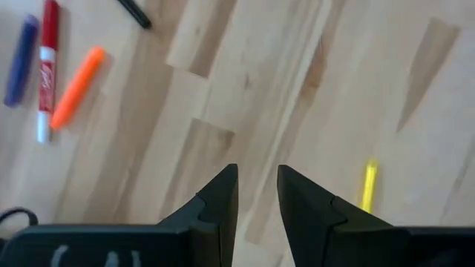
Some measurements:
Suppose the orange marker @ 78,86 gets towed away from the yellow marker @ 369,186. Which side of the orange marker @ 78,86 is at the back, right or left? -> right
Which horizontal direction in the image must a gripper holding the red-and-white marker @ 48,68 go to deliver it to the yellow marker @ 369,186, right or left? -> right
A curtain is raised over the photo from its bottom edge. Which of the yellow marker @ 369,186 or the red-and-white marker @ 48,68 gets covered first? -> the yellow marker
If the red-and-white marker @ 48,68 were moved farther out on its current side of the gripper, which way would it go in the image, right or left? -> left
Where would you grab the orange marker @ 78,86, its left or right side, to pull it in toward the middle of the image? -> right
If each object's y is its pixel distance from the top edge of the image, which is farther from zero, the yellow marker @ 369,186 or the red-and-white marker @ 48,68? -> the yellow marker
